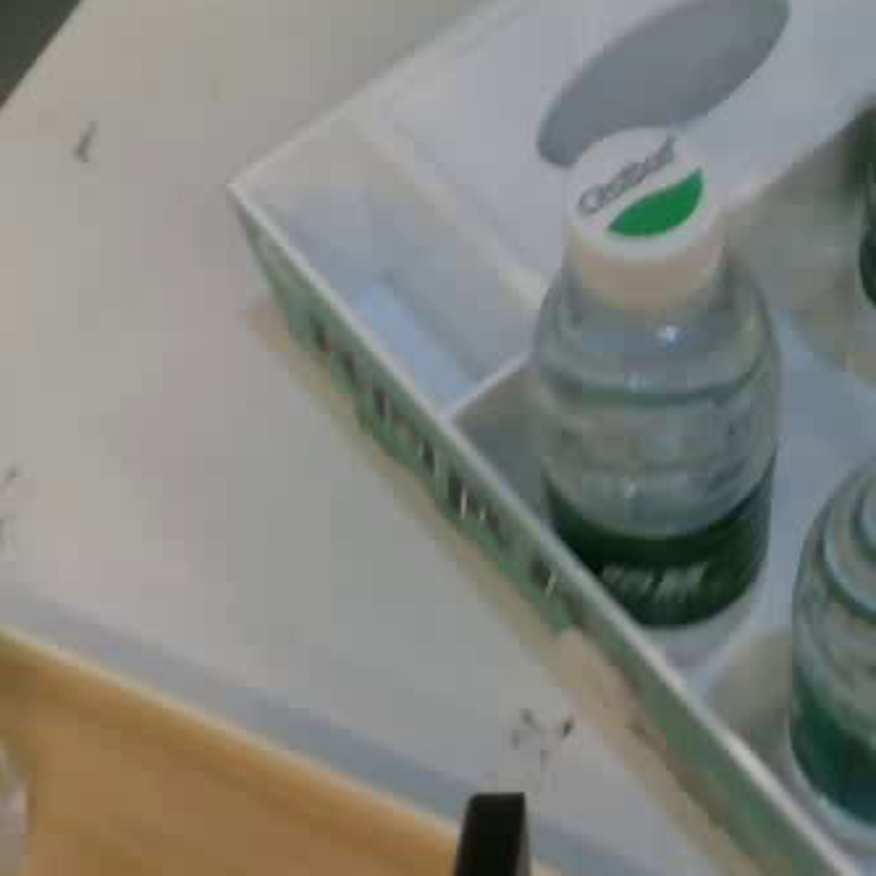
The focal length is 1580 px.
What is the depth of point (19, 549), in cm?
51.3
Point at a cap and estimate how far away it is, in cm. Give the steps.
Location: (643, 208)
Endpoints: (646, 129), (646, 310)
Size in pixels = 310 - 129 = 181 px
Physical size ~ 3.5 cm
Distance = focal length * physical size / size in pixels = 1580 * 3.5 / 181 = 30.6 cm
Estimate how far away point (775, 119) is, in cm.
45.3
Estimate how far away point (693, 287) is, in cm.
31.5
